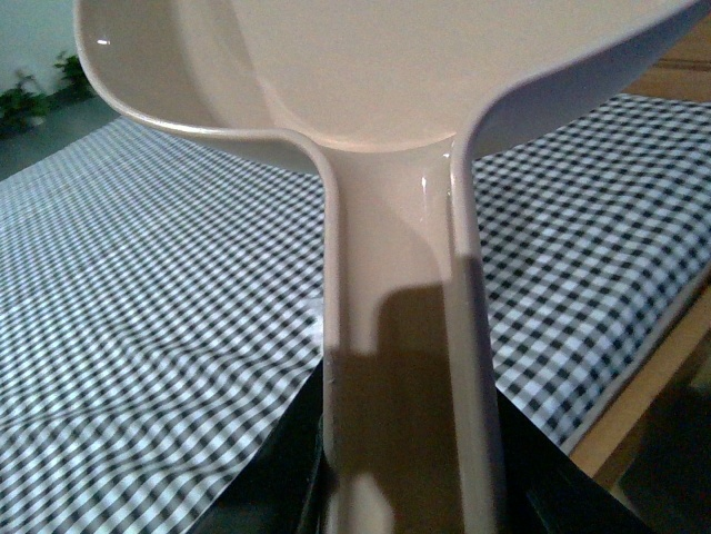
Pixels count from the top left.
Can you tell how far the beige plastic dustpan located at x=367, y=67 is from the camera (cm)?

roughly 17.1 centimeters

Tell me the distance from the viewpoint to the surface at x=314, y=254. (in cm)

roughly 57.4 centimeters

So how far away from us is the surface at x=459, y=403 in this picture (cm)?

roughly 7.5 centimeters

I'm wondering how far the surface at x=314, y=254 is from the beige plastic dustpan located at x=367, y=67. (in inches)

roughly 16.2 inches

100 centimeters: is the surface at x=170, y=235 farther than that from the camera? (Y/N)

N

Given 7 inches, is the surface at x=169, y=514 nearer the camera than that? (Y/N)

N

